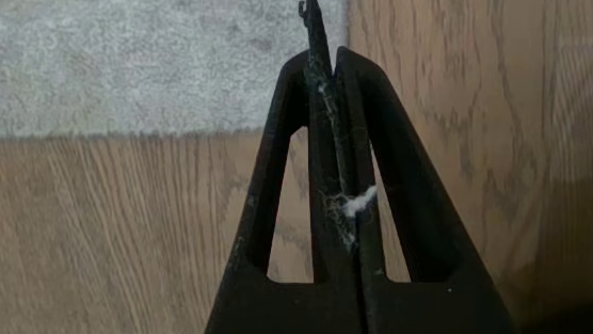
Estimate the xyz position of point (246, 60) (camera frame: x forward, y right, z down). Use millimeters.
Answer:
(460, -35, -72)

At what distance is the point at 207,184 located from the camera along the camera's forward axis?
1.741 ft

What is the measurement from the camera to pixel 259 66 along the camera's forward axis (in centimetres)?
46.3

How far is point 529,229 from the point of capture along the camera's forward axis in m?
0.552

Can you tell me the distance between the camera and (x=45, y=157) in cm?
51.9

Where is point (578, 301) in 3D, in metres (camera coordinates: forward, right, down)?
(0.585, 0.231, 0.110)

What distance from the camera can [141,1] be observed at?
0.447m

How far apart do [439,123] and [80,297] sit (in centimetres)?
33.0

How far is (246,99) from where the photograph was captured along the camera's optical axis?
1.544 feet

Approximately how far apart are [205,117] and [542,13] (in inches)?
9.53

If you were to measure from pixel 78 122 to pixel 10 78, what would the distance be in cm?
5.7

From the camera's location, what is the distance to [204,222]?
547 mm

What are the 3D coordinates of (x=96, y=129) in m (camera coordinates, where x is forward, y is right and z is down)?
(0.489, -0.145, -0.027)

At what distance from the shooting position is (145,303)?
588 mm

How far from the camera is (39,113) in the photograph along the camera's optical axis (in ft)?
1.601
